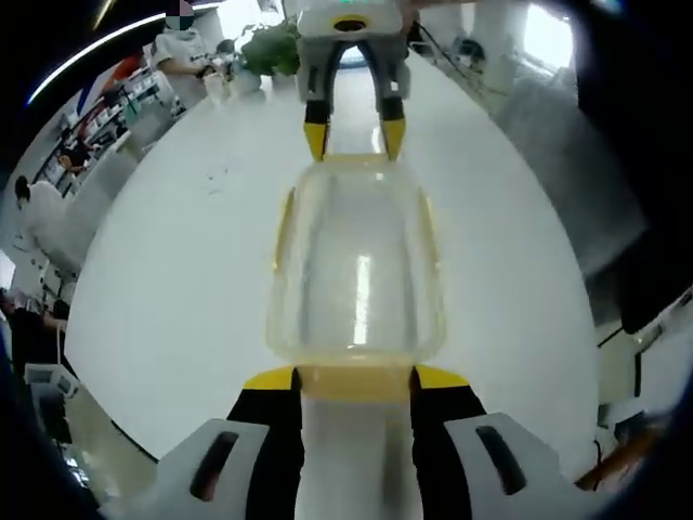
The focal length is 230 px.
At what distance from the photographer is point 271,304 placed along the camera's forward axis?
23.0cm

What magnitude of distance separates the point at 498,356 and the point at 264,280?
0.270 m

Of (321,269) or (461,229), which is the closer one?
(321,269)

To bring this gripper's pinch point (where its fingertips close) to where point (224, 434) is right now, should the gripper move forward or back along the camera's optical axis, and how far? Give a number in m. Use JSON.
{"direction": "back", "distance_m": 0.076}

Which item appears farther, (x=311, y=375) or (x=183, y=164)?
(x=183, y=164)

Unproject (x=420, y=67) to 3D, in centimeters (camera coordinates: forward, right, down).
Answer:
(66.3, 27.7, -78.8)

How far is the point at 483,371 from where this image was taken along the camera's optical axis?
0.597 ft

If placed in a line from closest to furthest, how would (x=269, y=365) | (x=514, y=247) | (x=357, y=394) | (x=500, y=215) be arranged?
(x=357, y=394)
(x=269, y=365)
(x=514, y=247)
(x=500, y=215)

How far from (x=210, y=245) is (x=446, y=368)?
33.3 centimetres

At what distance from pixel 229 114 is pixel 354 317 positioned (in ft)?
2.449

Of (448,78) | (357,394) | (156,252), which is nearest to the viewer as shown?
(357,394)

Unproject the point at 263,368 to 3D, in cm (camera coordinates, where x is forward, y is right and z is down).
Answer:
(20.1, -9.1, 11.0)

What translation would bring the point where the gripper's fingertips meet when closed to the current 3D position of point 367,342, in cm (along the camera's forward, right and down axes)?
(7.2, 1.5, 2.4)

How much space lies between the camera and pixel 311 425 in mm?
172

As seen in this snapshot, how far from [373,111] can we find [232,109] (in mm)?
503

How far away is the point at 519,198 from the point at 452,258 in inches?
7.10

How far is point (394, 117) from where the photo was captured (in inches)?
6.89

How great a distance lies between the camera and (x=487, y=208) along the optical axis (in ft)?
0.907

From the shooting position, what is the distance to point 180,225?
1.029 ft

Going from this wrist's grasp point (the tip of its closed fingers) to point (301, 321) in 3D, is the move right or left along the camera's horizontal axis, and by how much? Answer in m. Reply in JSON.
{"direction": "left", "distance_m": 0.046}

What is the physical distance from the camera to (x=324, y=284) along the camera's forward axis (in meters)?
0.223

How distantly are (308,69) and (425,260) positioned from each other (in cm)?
22.0

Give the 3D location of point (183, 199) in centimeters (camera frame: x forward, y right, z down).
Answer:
(35.0, -33.3, -11.8)

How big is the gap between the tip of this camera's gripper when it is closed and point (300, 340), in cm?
9.4

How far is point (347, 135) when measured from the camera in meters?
0.381

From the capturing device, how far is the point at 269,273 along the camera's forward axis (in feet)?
0.832

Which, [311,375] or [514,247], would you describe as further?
[514,247]
